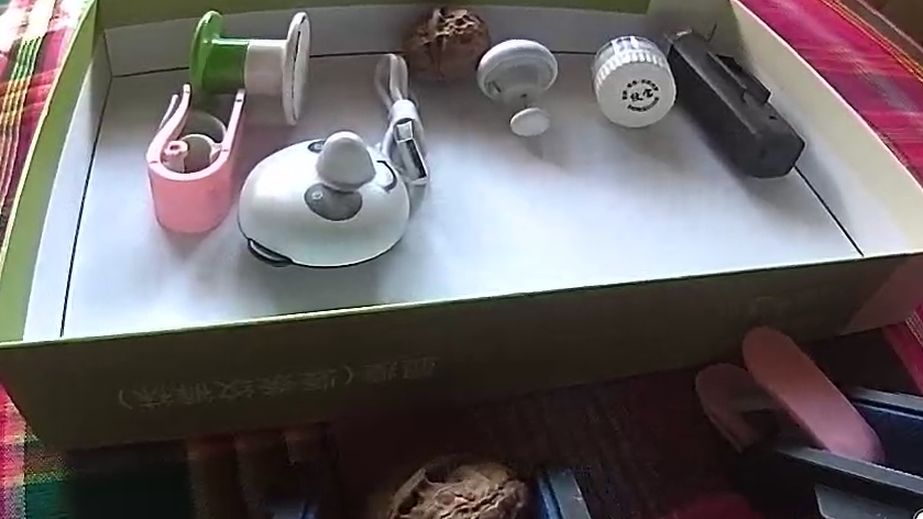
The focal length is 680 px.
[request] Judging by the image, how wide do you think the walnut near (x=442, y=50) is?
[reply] 2.8 centimetres, roughly.
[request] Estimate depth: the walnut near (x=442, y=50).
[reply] It's 20.2 centimetres away.
